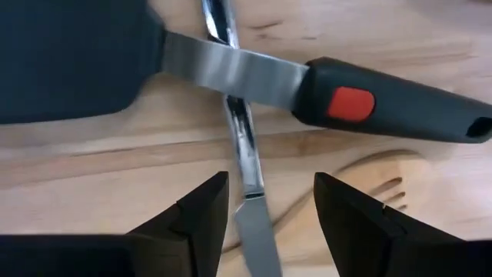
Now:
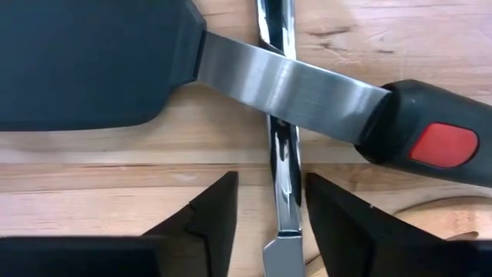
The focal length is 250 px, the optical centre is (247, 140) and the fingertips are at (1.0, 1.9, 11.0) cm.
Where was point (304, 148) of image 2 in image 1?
[256, 122]
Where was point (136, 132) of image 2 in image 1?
[115, 121]
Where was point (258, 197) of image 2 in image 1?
[225, 167]
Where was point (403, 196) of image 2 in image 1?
[343, 156]
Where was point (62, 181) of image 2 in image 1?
[51, 171]
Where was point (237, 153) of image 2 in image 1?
[204, 131]
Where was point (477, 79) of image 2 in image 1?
[379, 56]
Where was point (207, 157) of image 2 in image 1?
[178, 137]
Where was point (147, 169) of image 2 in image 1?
[127, 153]
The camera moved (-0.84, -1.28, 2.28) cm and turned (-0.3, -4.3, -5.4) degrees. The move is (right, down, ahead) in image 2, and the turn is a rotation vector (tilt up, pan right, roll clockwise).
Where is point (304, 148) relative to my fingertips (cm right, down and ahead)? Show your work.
In image 1: (256, 122)
Lens distortion: small
With the camera's turn undone = (256, 122) rotated by (0.3, 4.3, 5.4) degrees = (277, 122)
Shift in x = 277 − 304 = -27 px
Pixels from centre = 277 − 247 = 30 px
Depth = (focal length × move right − pixels from centre × move ahead) / shift = (250 × (-0.84) − 30 × 2.28) / (-27) = (-210 − 68.4) / (-27) = -278.4 / (-27) = 10.3 cm
Right of the camera = (x − centre x) × depth / focal length = (304 − 247) × 10.3 / 250 = 2.3 cm
Down from the camera = (y − centre y) × depth / focal length = (148 − 140) × 10.3 / 250 = 0.3 cm
Offset = (right, down, depth) − fingertips = (2.3, 0.3, 10.3) − (1.0, 1.9, 11.0) = (1.3, -1.6, -0.7) cm
Between the fingers? maybe
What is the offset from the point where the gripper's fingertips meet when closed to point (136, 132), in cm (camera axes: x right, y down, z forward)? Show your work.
In image 1: (115, 121)
Lens distortion: small
With the camera's turn undone = (115, 121) rotated by (0.3, 4.3, 5.4) degrees = (140, 109)
Shift in y = 109 − 132 = -23 px
Pixels from centre = 109 − 140 = -31 px
Depth = (focal length × move down − pixels from centre × move ahead) / shift = (250 × (-1.28) − (-31) × 2.28) / (-23) = (-320 − (-70.68)) / (-23) = -249.32 / (-23) = 10.8 cm
Right of the camera = (x − centre x) × depth / focal length = (136 − 247) × 10.8 / 250 = -4.8 cm
Down from the camera = (y − centre y) × depth / focal length = (132 − 140) × 10.8 / 250 = -0.3 cm
Offset = (right, down, depth) − fingertips = (-4.8, -0.3, 10.8) − (1.0, 1.9, 11.0) = (-5.8, -2.2, -0.2) cm
Between the fingers? no
